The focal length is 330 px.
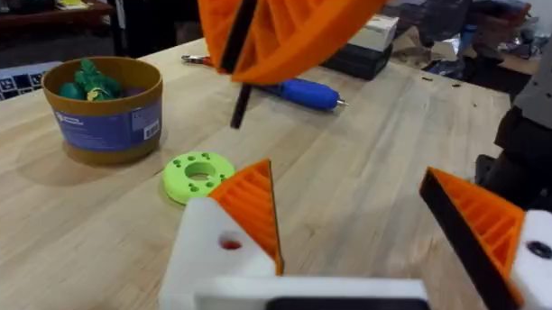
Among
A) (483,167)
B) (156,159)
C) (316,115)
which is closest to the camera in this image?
(156,159)

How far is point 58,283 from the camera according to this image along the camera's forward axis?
28.8cm

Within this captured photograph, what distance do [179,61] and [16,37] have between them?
3451 mm

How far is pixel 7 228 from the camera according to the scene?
0.329 m

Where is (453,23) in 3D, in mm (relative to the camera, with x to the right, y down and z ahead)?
(657, -486, 1233)

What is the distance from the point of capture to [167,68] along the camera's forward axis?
2.324 ft

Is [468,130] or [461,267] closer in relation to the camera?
[461,267]

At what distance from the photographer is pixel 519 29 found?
5.032 ft

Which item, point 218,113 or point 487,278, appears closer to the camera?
point 487,278

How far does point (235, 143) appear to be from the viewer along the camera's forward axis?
1.647 ft

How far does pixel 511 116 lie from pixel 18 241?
1.776 feet

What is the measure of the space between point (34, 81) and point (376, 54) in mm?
1323

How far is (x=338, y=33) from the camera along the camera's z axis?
10.0 centimetres

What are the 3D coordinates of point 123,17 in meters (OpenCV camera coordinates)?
(-0.994, -0.894, 2.141)

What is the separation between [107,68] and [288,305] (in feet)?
1.547

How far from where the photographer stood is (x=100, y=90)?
403 mm

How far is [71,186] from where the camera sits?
0.385 m
